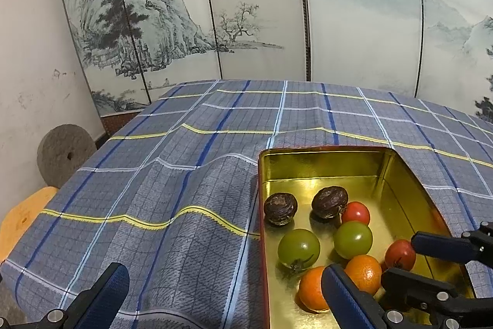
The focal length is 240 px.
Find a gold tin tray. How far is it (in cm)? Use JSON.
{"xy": [375, 176], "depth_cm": 27.0}
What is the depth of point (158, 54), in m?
1.142
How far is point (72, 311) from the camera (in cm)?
6.8
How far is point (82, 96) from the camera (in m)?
1.424
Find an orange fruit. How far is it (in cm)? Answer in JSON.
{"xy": [310, 290], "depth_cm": 16.1}
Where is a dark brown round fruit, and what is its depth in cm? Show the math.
Position in the image: (280, 206)
Edges: (264, 209), (297, 209)
Span in the image = 297 − 264 = 33 px
True span ≈ 3.3 cm
Distance from the camera = focal length × true span / span in the image = 240 × 3.3 / 33 = 24.0 cm
